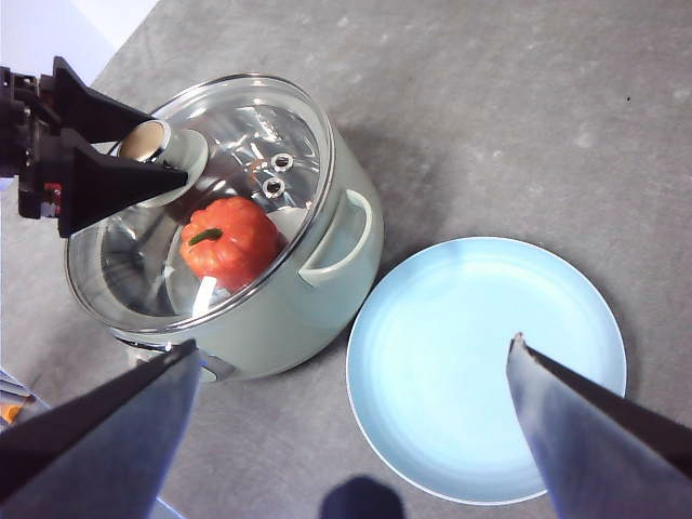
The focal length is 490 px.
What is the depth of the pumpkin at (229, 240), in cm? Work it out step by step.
True span ≈ 7.7 cm
Edges: (195, 275), (261, 209)
Span in the image = √((261 − 195)² + (275 − 209)²) = 93 px
Depth = focal length × true span / span in the image = 490 × 7.7 / 93 = 40.6 cm
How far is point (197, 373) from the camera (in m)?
0.126
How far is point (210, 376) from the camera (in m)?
0.382
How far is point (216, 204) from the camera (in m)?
0.418
